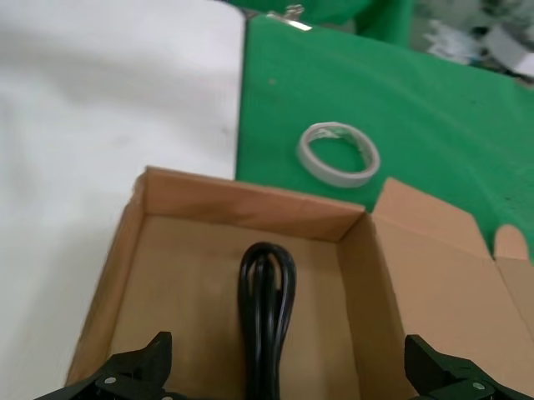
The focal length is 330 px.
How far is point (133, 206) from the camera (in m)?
0.22
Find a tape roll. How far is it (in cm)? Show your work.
Pixel: (338, 178)
Edge pixels: (301, 135), (375, 172)
Apparent span = √((375 - 301)² + (172 - 135)²) = 83 px
True span ≈ 9.1 cm
Depth = focal length · true span / apparent span = 330 · 9.1 / 83 = 36.2 cm
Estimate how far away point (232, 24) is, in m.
0.52
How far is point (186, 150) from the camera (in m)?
0.33
